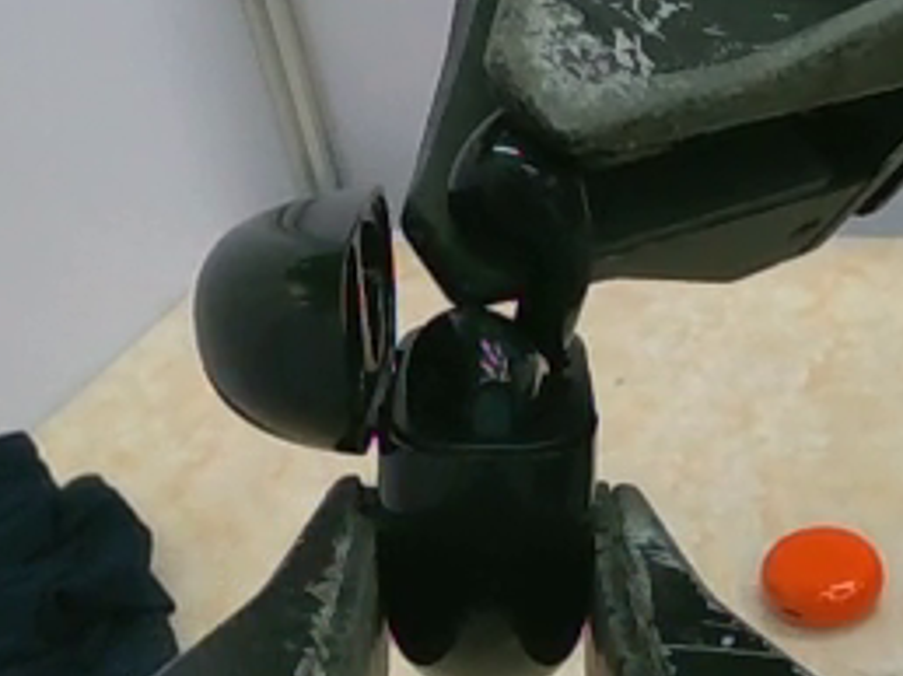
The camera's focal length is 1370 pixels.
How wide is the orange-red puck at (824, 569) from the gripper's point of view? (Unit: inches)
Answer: Approximately 1.9 inches.
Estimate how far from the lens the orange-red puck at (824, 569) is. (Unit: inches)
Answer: Approximately 21.9 inches.
